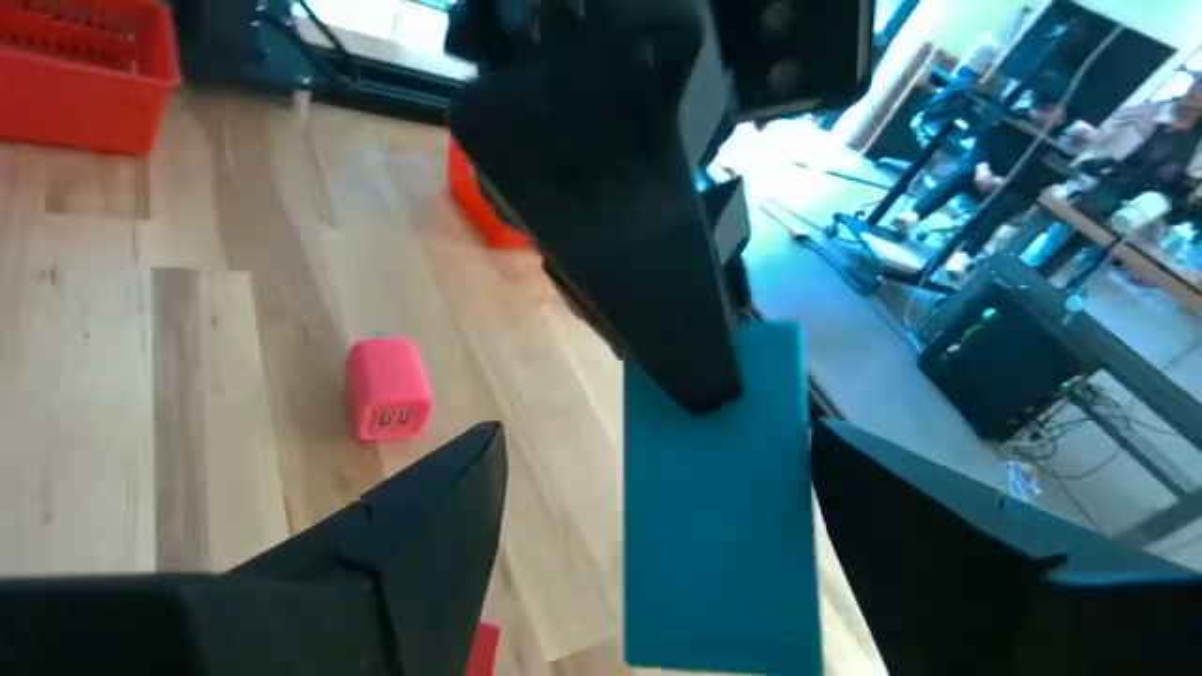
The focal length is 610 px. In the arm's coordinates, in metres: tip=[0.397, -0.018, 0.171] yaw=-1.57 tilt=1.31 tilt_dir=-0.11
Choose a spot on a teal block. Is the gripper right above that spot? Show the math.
Teal block: pixel (720, 519)
Where the gripper would land: (661, 457)
Gap right in the picture ~ 0.012 m
Gap up in the picture ~ -0.010 m
Picture right, in the arm's axes = (cos(yaw), sin(yaw)) = (cos(-1.57), sin(-1.57)) = (0.001, -1.000)
Picture up, in the arm's axes = (-sin(yaw), cos(yaw)) = (1.000, 0.001)
Move = gap right * picture right + gap up * picture up = 0.012 * (0.001, -1.000) + (-0.010) * (1.000, 0.001) = (-0.010, -0.012) m
New position = tip + move = (0.397, -0.018) + (-0.010, -0.012) = (0.387, -0.030) m
Distance to move = sqrt((-0.010)**2 + (-0.012)**2) = 0.016 m
Lined up (within 0.02 m)? 0.016 < 0.02, so yes
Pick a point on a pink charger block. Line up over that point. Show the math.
Pink charger block: pixel (389, 393)
Where the gripper would land: (661, 457)
Gap right in the picture ~ -0.066 m
Gap up in the picture ~ 0.134 m
Picture right, in the arm's axes = (cos(yaw), sin(yaw)) = (cos(-1.57), sin(-1.57)) = (0.001, -1.000)
Picture up, in the arm's axes = (-sin(yaw), cos(yaw)) = (1.000, 0.001)
Move = gap right * picture right + gap up * picture up = -0.066 * (0.001, -1.000) + 0.134 * (1.000, 0.001) = (0.134, 0.066) m
New position = tip + move = (0.397, -0.018) + (0.134, 0.066) = (0.531, 0.048) m
Distance to move = sqrt(0.134**2 + 0.066**2) = 0.149 m
Lined up before moving (within 0.02 m)? 0.149 >= 0.02, so no
